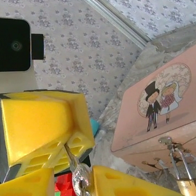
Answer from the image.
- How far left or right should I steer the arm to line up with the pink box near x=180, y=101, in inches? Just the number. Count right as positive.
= +6.5
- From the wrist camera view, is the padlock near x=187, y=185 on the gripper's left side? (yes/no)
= no
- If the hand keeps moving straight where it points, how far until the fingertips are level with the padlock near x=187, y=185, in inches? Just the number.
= 6.0
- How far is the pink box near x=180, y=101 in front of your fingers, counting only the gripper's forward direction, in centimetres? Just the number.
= 22.1
